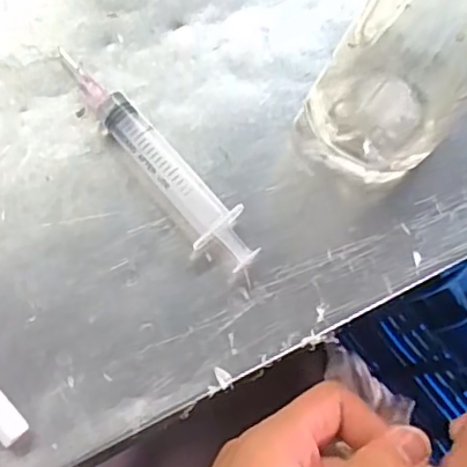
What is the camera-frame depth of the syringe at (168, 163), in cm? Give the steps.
Opposite edges: (59, 47), (238, 272)
Physical size across the line of sight ≈ 13.1 cm
Size in the image = √((238 − 59)² + (272 − 47)²) = 288 px
Focal length ≈ 660 px
Distance = focal length × physical size / size in the image = 660 × 13.1 / 288 = 30.0 cm
